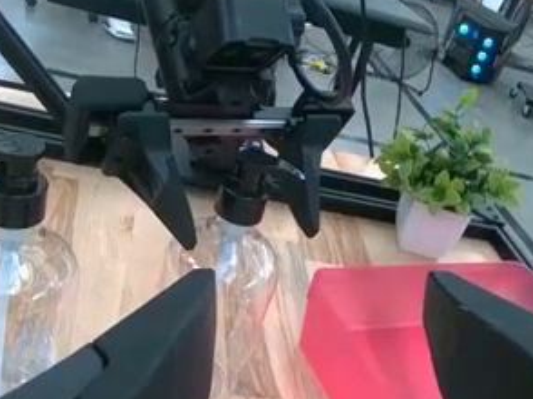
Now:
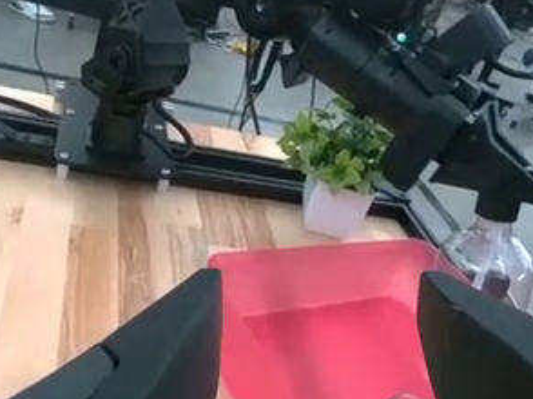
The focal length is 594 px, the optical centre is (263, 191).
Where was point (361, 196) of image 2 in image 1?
[459, 217]
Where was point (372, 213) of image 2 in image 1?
[467, 234]
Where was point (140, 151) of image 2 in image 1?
[240, 166]
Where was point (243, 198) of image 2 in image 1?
[337, 215]
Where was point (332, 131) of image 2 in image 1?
[430, 151]
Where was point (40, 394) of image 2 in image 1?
on the gripper
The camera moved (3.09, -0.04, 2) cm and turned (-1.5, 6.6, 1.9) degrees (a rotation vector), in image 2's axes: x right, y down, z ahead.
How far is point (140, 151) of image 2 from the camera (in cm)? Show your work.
Match in image 1: (240, 166)
Lens distortion: small
Without the rotation = (240, 166) rotated by (1.5, -6.6, -1.9) degrees = (170, 152)
Disparity in x = 170 − 140 = 30 px
Pixels from centre = 170 − 263 = -93 px
Depth = (focal length × move right − pixels from centre × move ahead) / disparity = (594 × 3.09 − (-93) × 2) / 30 = (1835.46 − (-186)) / 30 = 2021.46 / 30 = 67.4 cm
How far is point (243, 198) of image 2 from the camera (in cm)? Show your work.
Match in image 1: (337, 215)
Lens distortion: small
Without the rotation = (337, 215) rotated by (1.5, -6.6, -1.9) degrees = (269, 198)
Disparity in x = 269 − 243 = 26 px
Pixels from centre = 269 − 263 = 6 px
Depth = (focal length × move right − pixels from centre × move ahead) / disparity = (594 × 3.09 − 6 × 2) / 26 = (1835.46 − 12) / 26 = 1823.46 / 26 = 70.1 cm
